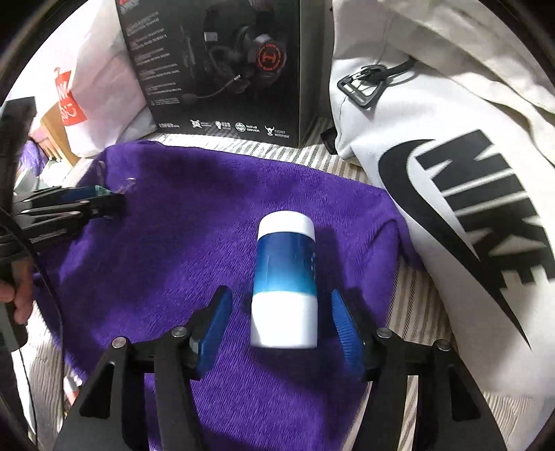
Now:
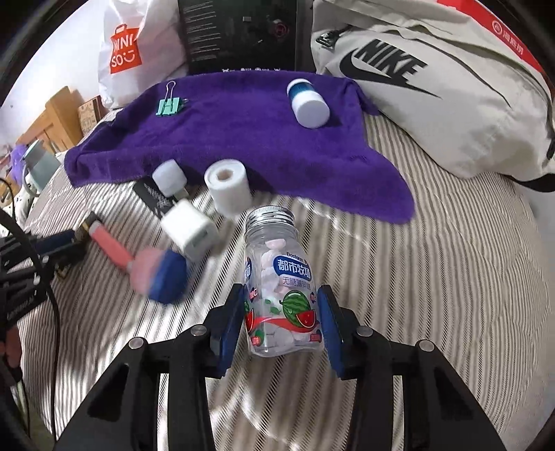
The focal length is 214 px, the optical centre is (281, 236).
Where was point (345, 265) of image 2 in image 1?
out of view
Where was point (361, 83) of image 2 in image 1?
[414, 225]
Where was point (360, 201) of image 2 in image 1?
out of view
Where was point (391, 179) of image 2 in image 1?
out of view
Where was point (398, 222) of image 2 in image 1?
out of view
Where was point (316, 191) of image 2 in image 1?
out of view
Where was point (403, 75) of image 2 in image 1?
[505, 272]
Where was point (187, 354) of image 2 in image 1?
on the gripper
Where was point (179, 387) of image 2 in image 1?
on the gripper
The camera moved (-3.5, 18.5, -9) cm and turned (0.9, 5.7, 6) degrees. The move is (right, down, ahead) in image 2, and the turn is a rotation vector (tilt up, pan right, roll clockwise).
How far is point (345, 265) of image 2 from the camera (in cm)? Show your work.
Same point in image 1: out of view, so can't triangulate
Depth: about 13.5 cm
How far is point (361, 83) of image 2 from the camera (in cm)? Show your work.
Same point in image 1: (414, 225)
Lens distortion: too large to triangulate
Depth: about 20.9 cm
